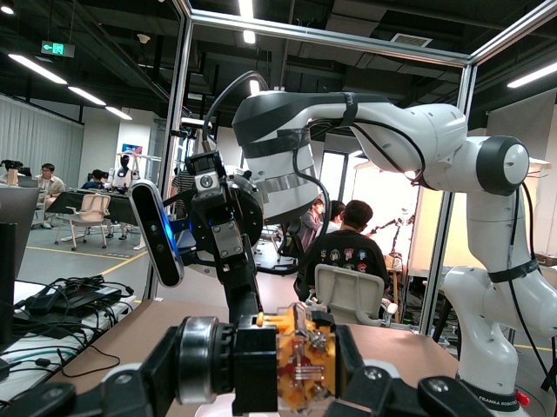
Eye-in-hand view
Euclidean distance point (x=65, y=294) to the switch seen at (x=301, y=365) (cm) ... 126
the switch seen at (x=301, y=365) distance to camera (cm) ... 14
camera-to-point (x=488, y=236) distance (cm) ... 66
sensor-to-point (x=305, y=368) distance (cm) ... 14
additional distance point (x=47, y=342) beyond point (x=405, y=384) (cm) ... 82
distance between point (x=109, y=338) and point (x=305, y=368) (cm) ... 108
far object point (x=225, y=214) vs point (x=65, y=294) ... point (x=65, y=294)
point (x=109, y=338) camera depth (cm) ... 101
